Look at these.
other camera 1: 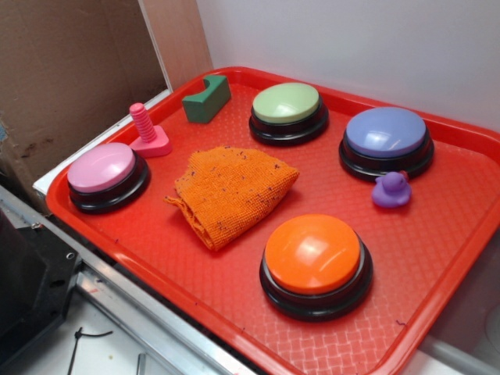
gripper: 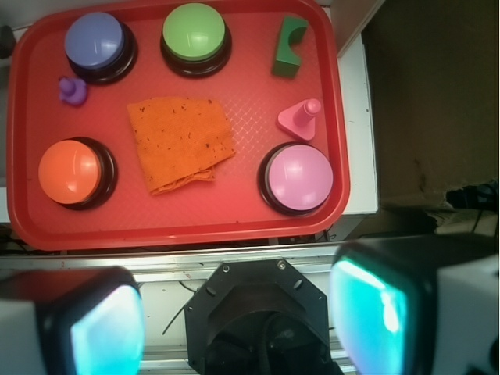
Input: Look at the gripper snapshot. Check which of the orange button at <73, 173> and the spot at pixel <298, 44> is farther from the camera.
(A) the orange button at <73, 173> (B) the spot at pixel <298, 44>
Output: B
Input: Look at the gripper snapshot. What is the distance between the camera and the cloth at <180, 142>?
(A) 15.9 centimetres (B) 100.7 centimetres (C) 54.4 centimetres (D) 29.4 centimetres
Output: D
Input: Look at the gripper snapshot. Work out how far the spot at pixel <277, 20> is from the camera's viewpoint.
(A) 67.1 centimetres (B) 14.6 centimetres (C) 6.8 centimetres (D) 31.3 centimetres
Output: D
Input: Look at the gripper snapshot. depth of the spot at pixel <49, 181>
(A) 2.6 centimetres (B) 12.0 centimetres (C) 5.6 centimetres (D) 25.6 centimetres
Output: D
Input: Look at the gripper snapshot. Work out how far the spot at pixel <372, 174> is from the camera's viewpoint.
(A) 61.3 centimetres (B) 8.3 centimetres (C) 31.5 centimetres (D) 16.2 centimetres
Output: C
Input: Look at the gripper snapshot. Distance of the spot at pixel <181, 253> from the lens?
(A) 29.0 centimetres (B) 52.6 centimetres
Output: A
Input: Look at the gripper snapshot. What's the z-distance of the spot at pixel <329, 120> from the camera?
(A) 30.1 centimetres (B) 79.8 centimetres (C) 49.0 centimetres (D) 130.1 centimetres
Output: A
